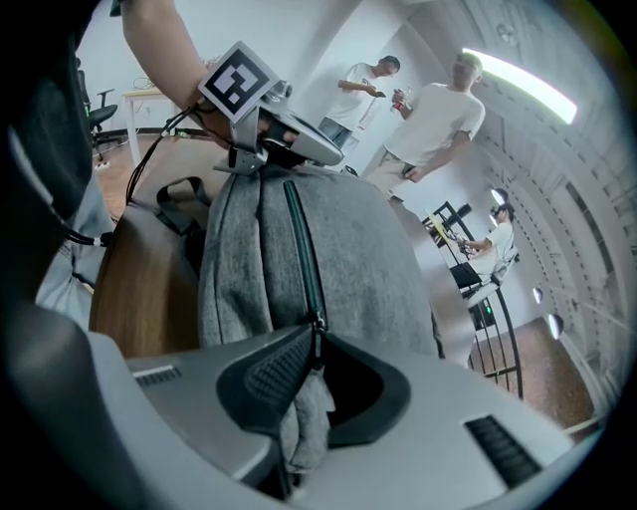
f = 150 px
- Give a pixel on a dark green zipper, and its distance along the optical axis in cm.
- (301, 249), 13.6 cm
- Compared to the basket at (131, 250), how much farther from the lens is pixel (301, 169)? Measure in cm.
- I'd need a view that shows the basket, and this one doesn't.
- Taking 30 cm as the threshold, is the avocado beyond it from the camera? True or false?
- I can't tell, because I don't see any avocado.
